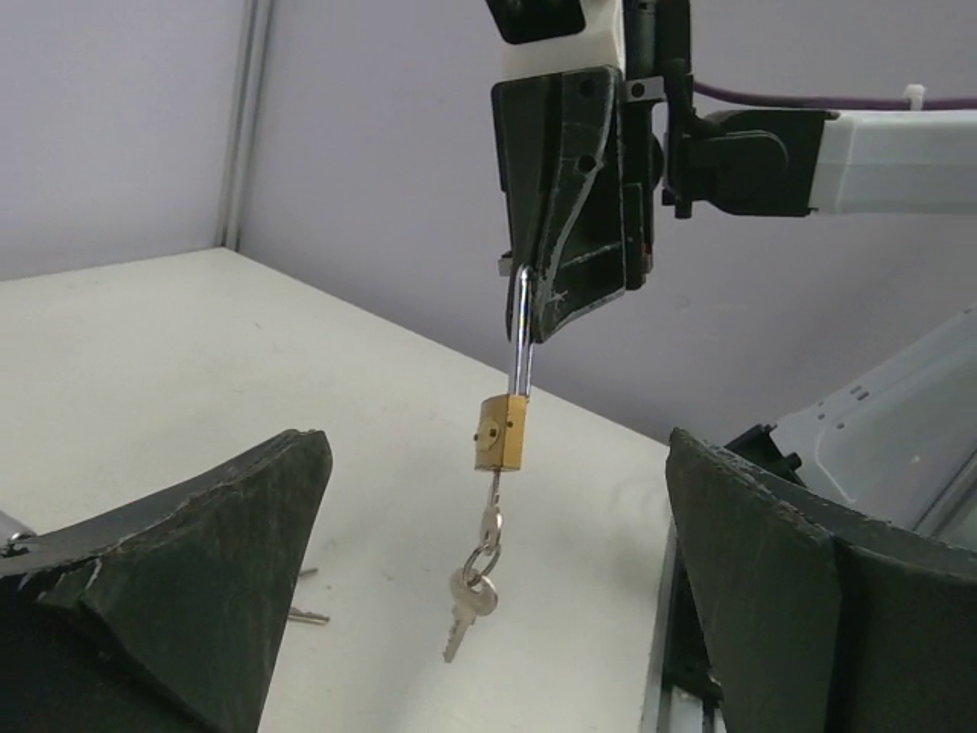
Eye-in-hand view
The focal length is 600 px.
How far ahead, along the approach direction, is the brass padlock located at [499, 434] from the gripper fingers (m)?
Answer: 0.037
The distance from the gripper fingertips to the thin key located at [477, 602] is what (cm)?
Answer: 10.1
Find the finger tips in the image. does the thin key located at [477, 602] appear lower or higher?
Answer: lower
